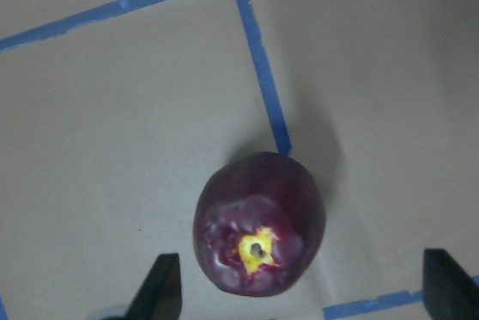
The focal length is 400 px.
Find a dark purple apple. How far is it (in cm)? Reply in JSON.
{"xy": [259, 224], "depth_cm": 20.4}
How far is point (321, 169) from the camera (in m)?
0.261
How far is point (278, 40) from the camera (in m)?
0.255
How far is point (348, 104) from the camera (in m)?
0.255
